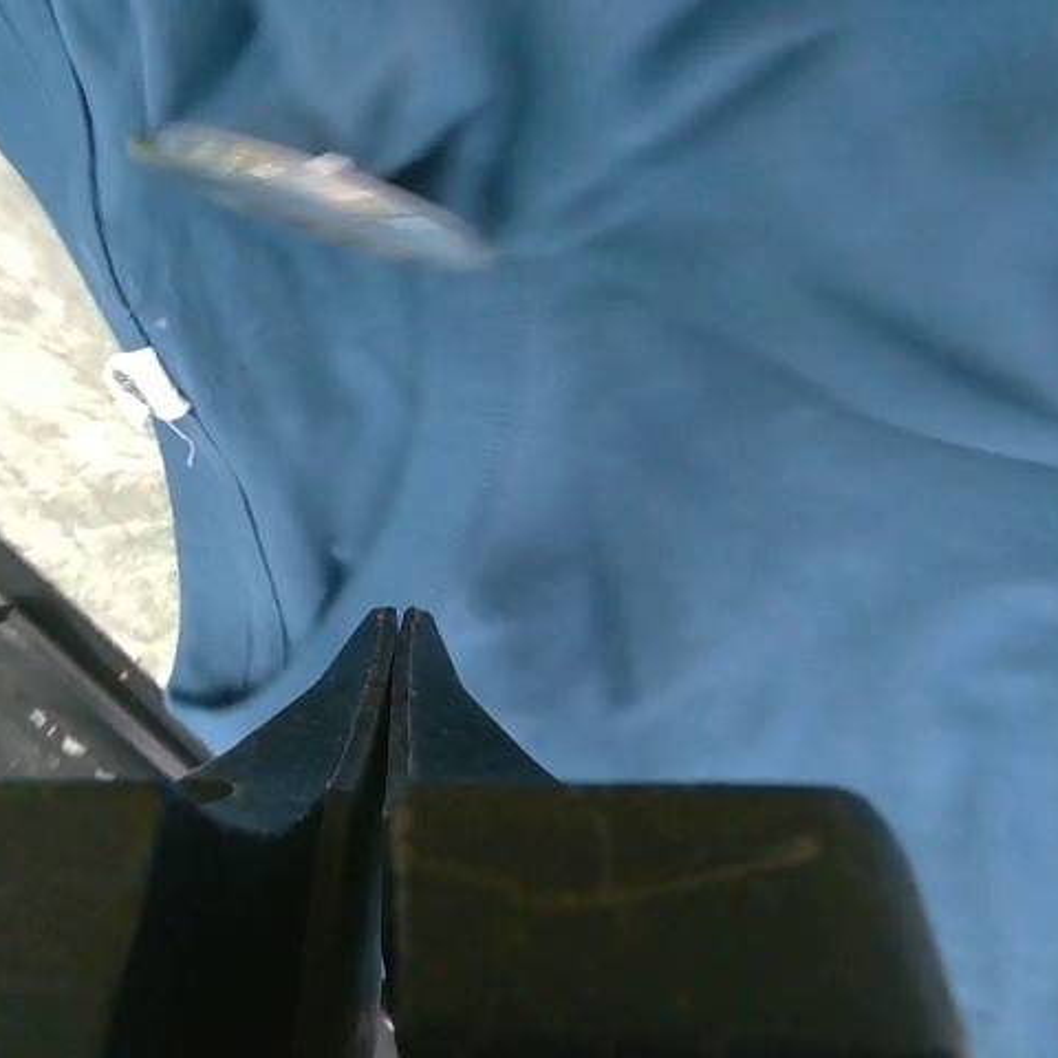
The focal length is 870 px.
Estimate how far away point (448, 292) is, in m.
0.162
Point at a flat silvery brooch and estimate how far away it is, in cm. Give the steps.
Position in the image: (303, 195)
Edges: (150, 134), (492, 253)
Size in pixels = sqrt((492 - 150)**2 + (253 - 134)**2) = 362 px
True size ~ 6.3 cm
Distance from the camera = focal length * true size / size in pixels = 870 * 6.3 / 362 = 15.1 cm
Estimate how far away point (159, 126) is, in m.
0.149
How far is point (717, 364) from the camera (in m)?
0.159
